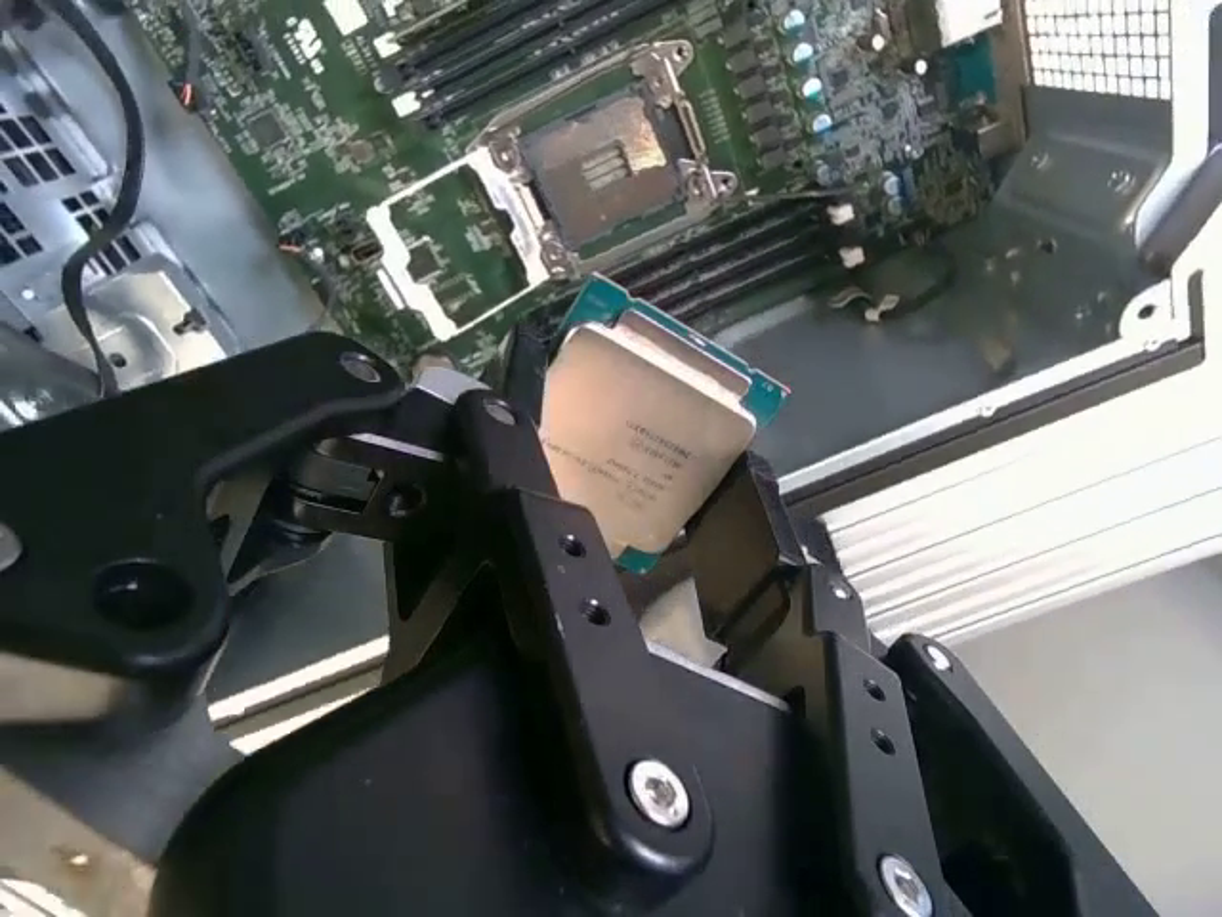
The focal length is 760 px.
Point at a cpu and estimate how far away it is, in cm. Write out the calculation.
Position in the image: (642, 434)
Opposite edges: (544, 375), (716, 485)
Apparent size = √((716 − 544)² + (485 − 375)²) = 204 px
Actual size ≈ 4.1 cm
Depth = focal length × actual size ÷ apparent size = 760 × 4.1 ÷ 204 = 15.3 cm
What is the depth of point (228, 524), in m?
0.083
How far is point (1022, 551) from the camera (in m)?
0.479
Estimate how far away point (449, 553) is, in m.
0.099
